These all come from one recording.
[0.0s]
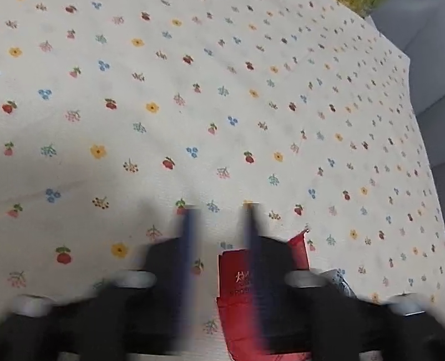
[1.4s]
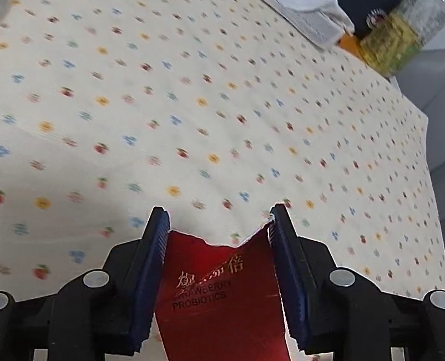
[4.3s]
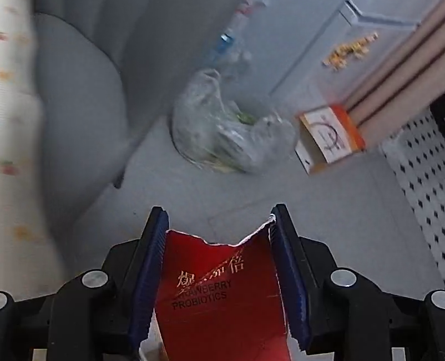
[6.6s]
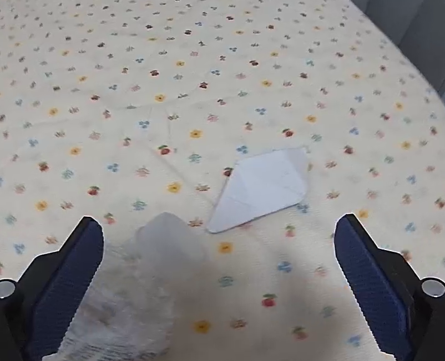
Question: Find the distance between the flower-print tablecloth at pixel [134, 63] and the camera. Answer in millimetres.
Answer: 291

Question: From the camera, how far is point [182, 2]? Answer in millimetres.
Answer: 364

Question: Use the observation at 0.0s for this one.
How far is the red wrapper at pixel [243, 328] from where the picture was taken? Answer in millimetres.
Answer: 145

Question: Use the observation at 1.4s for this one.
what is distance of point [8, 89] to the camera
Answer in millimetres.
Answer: 183

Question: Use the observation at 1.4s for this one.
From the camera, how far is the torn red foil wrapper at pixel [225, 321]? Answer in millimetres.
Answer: 120

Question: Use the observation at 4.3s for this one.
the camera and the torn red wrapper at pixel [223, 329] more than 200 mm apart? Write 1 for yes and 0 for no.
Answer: 0

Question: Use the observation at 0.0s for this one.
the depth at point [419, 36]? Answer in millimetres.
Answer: 569

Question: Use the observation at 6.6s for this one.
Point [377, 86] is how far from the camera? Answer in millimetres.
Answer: 284

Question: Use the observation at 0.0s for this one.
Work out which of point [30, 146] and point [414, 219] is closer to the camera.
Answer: point [30, 146]

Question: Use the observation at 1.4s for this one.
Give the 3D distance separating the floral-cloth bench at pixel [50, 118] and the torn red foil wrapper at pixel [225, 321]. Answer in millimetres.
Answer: 159

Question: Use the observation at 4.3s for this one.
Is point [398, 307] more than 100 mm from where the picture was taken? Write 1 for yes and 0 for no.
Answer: 0

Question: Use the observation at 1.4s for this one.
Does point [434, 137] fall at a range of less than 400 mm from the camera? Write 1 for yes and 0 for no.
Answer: 0

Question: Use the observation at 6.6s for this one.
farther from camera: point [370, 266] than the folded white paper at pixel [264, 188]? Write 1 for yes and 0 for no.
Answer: 0

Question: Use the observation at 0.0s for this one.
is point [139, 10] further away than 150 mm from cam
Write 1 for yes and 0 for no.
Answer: 1

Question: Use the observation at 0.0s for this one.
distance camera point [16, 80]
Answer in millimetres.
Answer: 152

